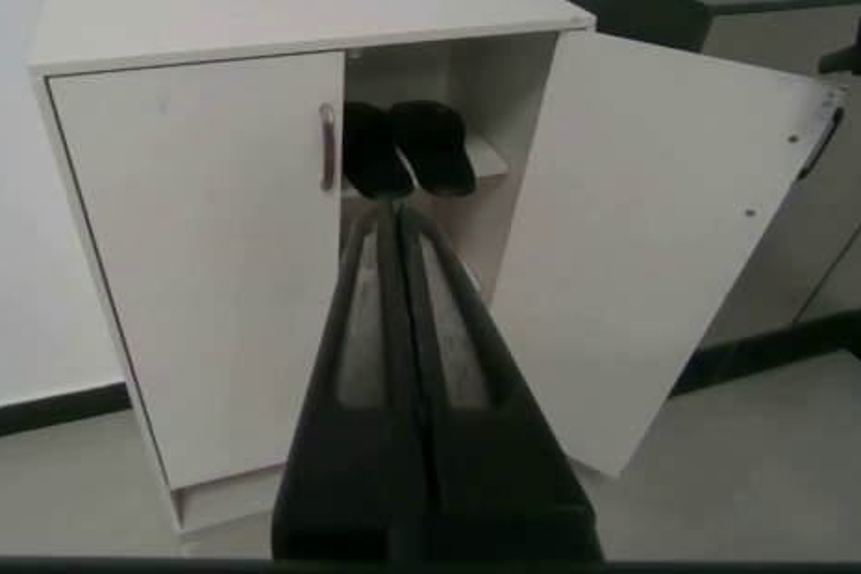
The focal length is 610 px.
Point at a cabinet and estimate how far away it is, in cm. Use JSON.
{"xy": [293, 0], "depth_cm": 61.3}
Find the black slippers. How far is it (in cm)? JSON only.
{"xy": [408, 145], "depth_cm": 82.5}
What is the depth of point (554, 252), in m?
0.78
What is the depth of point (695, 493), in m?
1.18
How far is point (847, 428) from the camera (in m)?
1.30
